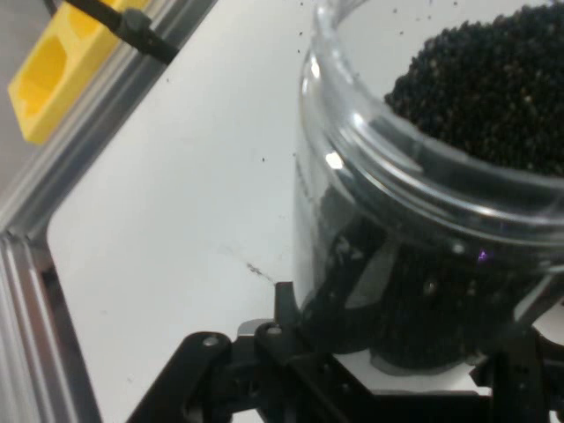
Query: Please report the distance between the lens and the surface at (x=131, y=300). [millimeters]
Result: About 523 millimetres from the camera.
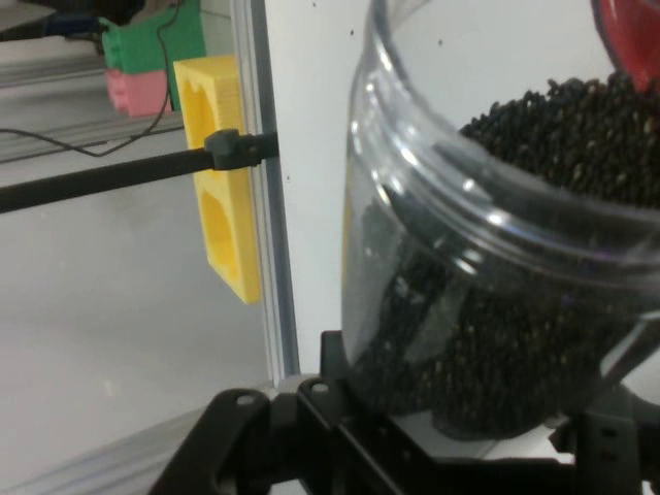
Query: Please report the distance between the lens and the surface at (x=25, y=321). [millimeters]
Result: About 1054 millimetres from the camera.
